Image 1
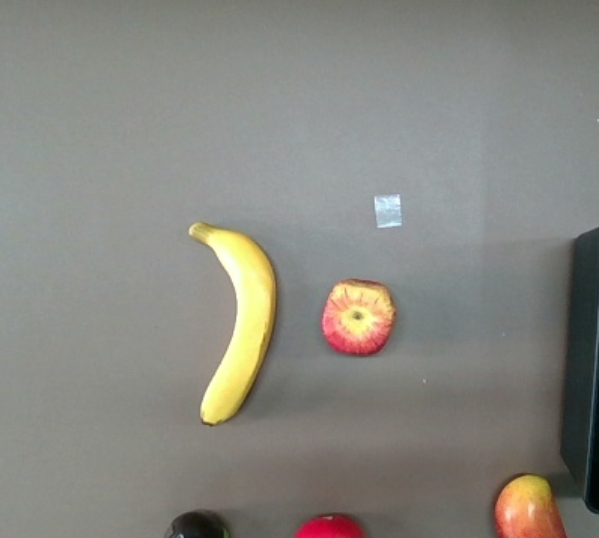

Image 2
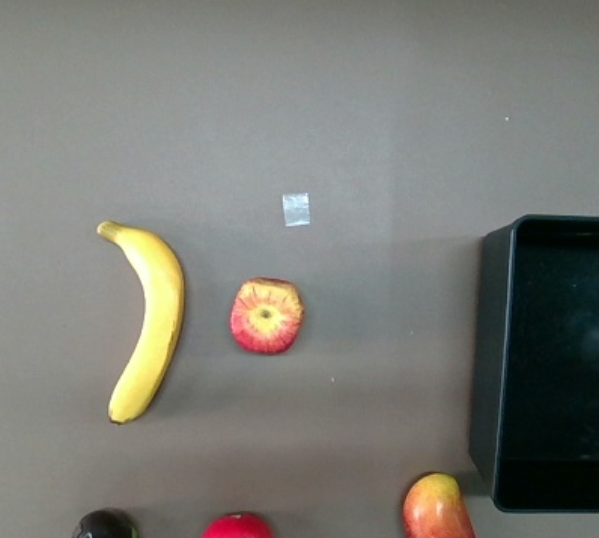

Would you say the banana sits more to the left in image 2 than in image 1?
Yes.
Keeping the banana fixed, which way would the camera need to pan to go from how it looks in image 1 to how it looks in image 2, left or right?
Right.
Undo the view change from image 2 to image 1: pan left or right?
Right.
